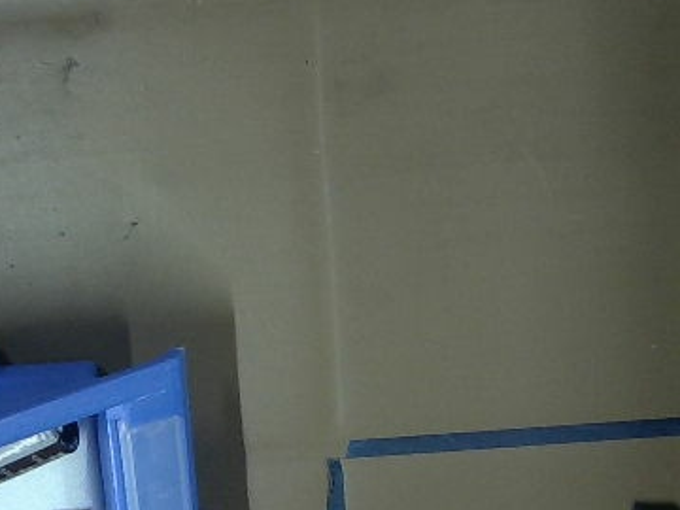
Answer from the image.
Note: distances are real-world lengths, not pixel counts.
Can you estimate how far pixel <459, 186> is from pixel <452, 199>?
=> About 0.7 cm
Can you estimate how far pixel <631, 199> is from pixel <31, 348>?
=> About 30.5 cm
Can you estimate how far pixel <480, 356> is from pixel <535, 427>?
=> About 4.9 cm
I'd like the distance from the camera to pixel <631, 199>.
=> About 42.9 cm
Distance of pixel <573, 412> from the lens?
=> About 45.7 cm
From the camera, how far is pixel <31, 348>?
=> About 43.3 cm
